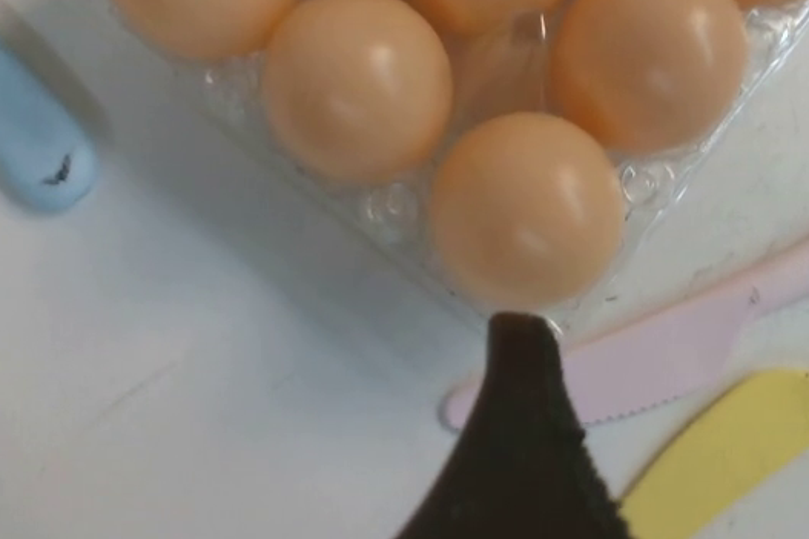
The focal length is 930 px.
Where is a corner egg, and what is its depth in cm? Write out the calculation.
Pixel: (356, 68)
Opposite edges: (261, 85), (452, 85)
Span in the image = 452 - 261 = 191 px
Real span ≈ 4.3 cm
Depth = focal length × real span / span in the image = 930 × 4.3 / 191 = 20.9 cm
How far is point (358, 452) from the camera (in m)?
0.25
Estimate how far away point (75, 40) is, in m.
0.26
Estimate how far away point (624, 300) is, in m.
0.25
